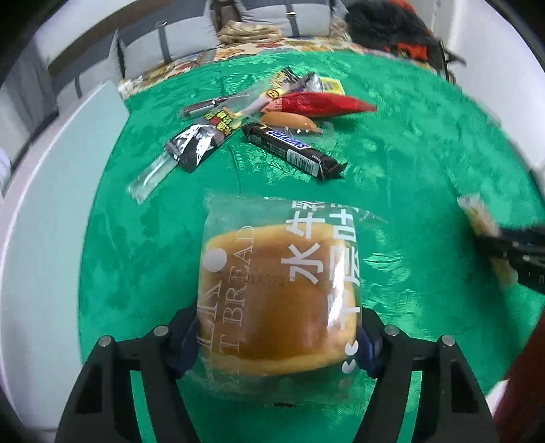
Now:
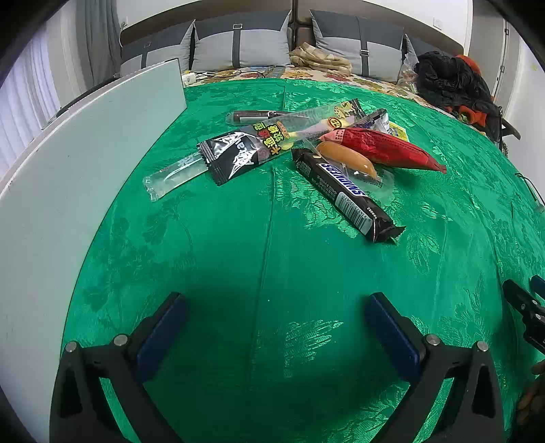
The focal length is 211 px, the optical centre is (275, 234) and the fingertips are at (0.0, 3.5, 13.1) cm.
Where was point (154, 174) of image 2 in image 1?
[133, 183]
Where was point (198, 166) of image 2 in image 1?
[169, 163]
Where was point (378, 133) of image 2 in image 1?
[310, 93]
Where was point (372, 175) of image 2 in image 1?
[312, 129]
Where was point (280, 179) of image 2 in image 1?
[238, 153]
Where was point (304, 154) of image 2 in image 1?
[252, 128]
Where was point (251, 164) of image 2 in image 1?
[211, 148]
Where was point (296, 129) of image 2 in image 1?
[240, 108]
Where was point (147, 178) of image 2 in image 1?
[128, 187]
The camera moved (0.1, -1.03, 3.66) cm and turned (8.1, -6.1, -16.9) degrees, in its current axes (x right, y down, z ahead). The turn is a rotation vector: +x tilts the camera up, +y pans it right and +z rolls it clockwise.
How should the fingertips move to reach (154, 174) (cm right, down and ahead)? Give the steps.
Match in image 1: (133, 183)
Lens distortion: too large to triangulate
Estimated depth ≈ 16.0 cm
Right of the camera ≈ -10.8 cm
Down from the camera ≈ -5.3 cm
Offset = (right, down, depth) - fingertips = (-10.8, -5.3, 16.0) - (0.0, 3.5, 13.1) = (-10.8, -8.8, 2.9) cm
If I closed now, would that point be between the fingertips? no
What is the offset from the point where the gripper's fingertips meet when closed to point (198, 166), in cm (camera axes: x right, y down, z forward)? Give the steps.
Match in image 1: (169, 163)
Lens distortion: too large to triangulate
Estimated depth ≈ 17.3 cm
Right of the camera ≈ -6.9 cm
Down from the camera ≈ -6.1 cm
Offset = (right, down, depth) - fingertips = (-6.9, -6.1, 17.3) - (0.0, 3.5, 13.1) = (-6.9, -9.6, 4.2) cm
If I closed now, would that point be between the fingertips? no
